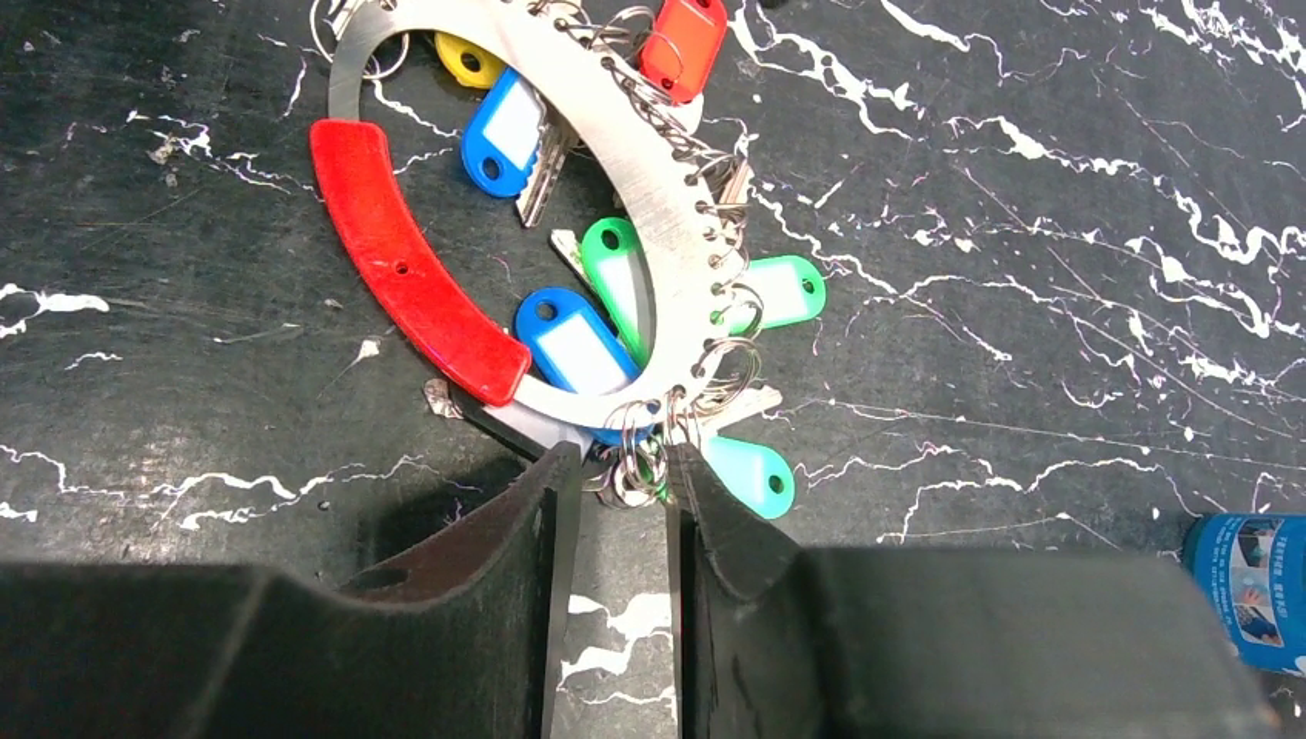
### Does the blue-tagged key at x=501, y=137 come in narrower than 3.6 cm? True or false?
true

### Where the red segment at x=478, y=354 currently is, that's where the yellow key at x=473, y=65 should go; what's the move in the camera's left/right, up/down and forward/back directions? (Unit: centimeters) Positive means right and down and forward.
(0.7, 8.0, -2.0)

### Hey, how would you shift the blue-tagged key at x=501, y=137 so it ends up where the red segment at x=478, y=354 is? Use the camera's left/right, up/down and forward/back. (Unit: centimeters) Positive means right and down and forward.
(-0.2, 5.8, -1.5)

